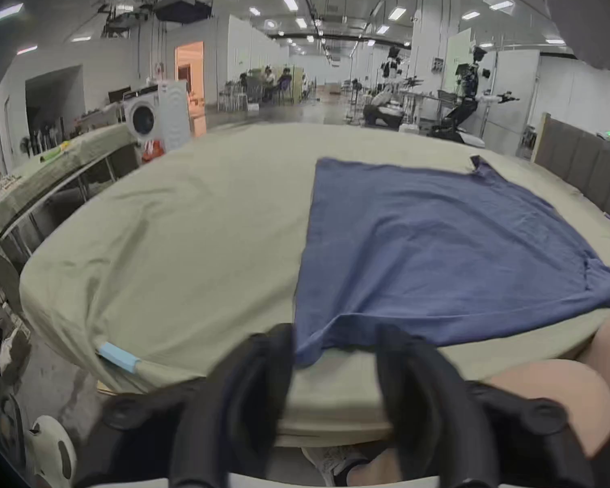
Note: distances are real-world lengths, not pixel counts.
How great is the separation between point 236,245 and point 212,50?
26.549 feet

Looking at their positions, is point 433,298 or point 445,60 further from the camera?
point 445,60

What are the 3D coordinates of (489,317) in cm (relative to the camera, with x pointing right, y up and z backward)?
(18.7, -8.1, -17.9)

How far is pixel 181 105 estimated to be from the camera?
2218 millimetres

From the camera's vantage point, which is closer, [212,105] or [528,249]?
[528,249]

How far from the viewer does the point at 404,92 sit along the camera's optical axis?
3233 millimetres

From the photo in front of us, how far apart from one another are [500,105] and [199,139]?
3.832 meters

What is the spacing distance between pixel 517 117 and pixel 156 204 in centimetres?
368.5

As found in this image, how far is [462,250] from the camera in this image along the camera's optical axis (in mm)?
268

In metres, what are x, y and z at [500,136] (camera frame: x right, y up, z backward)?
(2.791, 1.547, -2.236)

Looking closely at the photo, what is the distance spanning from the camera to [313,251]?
0.274 metres

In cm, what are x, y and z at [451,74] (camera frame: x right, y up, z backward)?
(263.4, 316.5, -287.8)

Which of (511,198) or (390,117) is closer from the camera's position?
(511,198)

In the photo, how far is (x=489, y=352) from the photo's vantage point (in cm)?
15.4

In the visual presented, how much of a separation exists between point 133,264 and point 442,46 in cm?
721.5

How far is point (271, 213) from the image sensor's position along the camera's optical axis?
350 millimetres

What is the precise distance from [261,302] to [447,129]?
3.042 metres

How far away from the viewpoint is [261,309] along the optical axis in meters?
0.209

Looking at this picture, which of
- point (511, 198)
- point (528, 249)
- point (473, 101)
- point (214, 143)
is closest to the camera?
point (528, 249)

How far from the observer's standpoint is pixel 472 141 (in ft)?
6.863

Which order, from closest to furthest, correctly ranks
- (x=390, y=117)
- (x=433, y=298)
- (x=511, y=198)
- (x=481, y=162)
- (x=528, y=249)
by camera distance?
(x=433, y=298)
(x=528, y=249)
(x=511, y=198)
(x=481, y=162)
(x=390, y=117)

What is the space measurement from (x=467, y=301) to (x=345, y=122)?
4.440m

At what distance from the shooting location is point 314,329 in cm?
18.9
